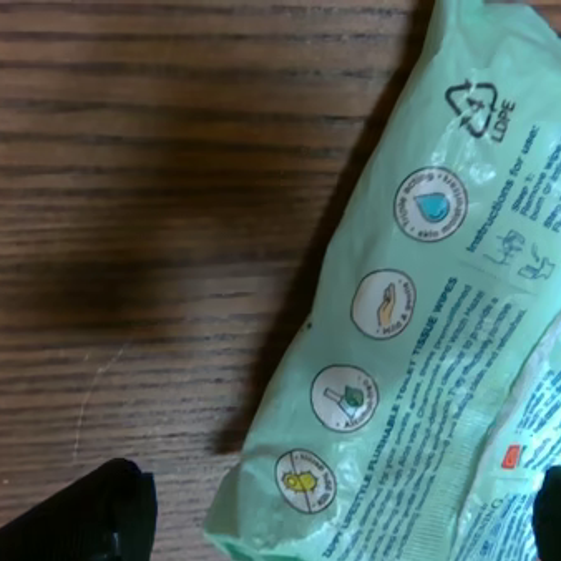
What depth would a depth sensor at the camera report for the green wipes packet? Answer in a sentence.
The distance between the lens and the green wipes packet is 0.099 m.
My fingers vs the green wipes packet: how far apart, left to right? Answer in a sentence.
Compared with the fingertips, the green wipes packet sits off to the side by 0.025 m right.
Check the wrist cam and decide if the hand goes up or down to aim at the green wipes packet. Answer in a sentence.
To point straight at the green wipes packet, the robot's hand shifts in its camera picture up.
